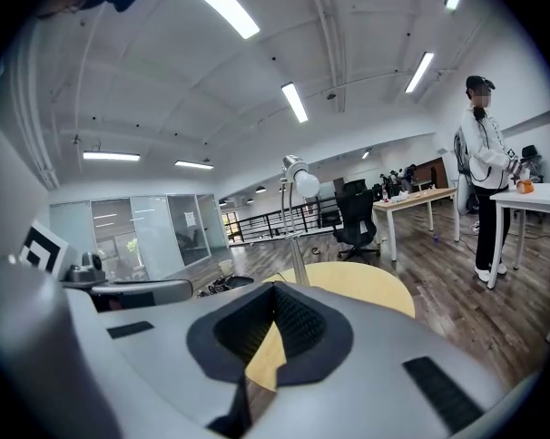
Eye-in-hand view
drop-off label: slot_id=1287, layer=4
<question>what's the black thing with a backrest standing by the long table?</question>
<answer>An office chair.</answer>
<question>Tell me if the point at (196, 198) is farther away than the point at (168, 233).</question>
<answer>yep</answer>
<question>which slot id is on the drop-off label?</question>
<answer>The slot id is 1287.</answer>
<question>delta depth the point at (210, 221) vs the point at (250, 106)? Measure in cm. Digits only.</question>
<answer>232</answer>
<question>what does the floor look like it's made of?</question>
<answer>It looks like wood planks or wood-look laminate.</answer>
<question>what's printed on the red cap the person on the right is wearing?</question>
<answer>The cap on that person is black, not red, and I can't make out any print on it.</answer>
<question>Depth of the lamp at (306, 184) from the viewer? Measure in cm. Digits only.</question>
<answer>29</answer>
